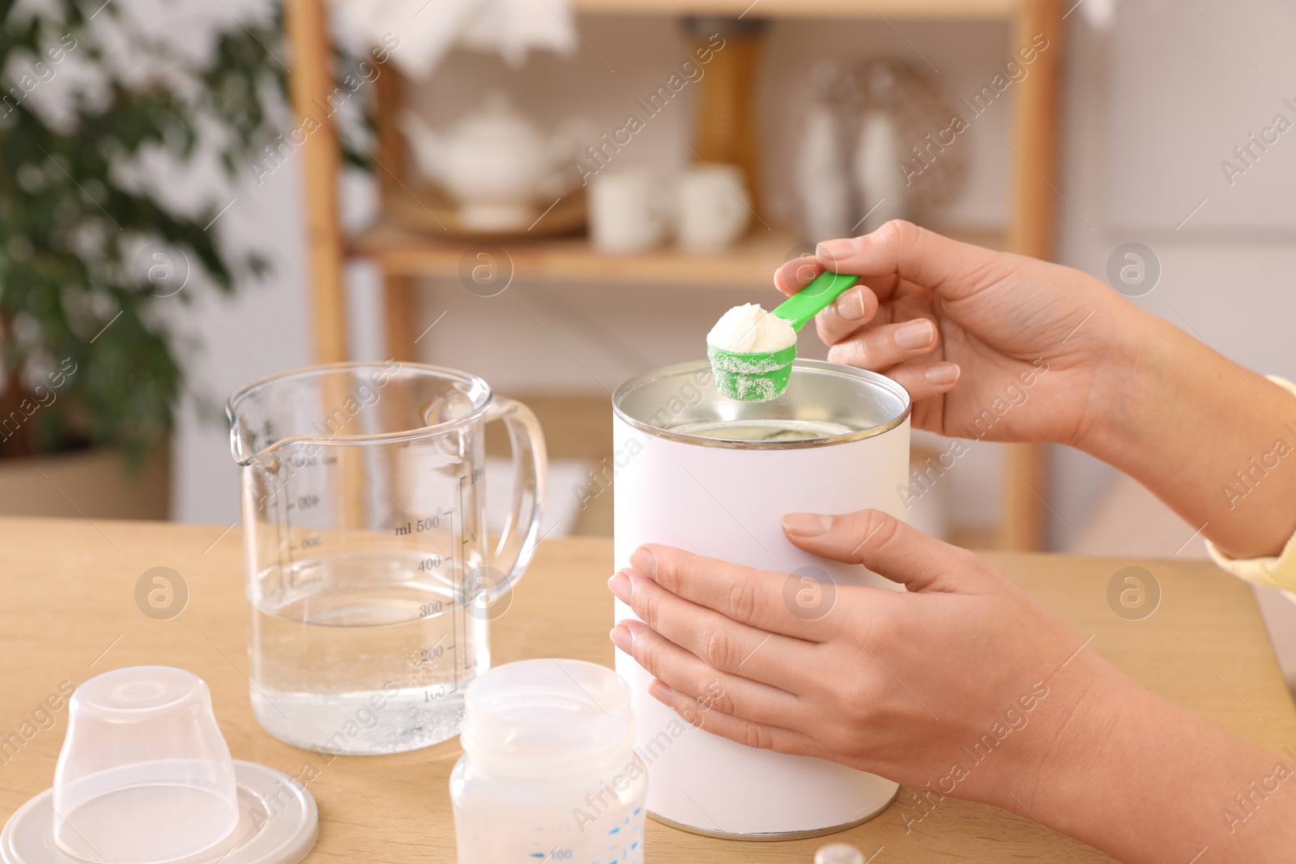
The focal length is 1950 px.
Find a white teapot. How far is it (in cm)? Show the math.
Location: (494, 163)
Edges: (406, 138), (576, 180)
Size in pixels = √((576 − 406)² + (180 − 138)²) = 175 px
Physical size ≈ 17.0 cm
Depth = focal length × physical size ÷ size in pixels = 1950 × 17.0 ÷ 175 = 189.4 cm
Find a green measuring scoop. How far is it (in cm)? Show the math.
Location: (775, 363)
Edges: (726, 395), (842, 274)
Size in pixels = √((842 − 726)² + (395 − 274)²) = 168 px
Physical size ≈ 7.5 cm
Depth = focal length × physical size ÷ size in pixels = 1950 × 7.5 ÷ 168 = 87.1 cm
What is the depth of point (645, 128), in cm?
211.6
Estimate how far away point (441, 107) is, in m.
2.165
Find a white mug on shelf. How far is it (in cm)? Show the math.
Location: (712, 206)
Edges: (700, 250), (722, 164)
Size in pixels = √((722 − 700)² + (250 − 164)²) = 89 px
Physical size ≈ 8.6 cm
Depth = focal length × physical size ÷ size in pixels = 1950 × 8.6 ÷ 89 = 188.4 cm
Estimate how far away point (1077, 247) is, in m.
2.034
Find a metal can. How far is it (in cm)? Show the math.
Location: (740, 520)
Edges: (744, 838), (799, 360)
Size in pixels = √((799 − 744)² + (838 − 360)²) = 481 px
Physical size ≈ 20.3 cm
Depth = focal length × physical size ÷ size in pixels = 1950 × 20.3 ÷ 481 = 82.3 cm
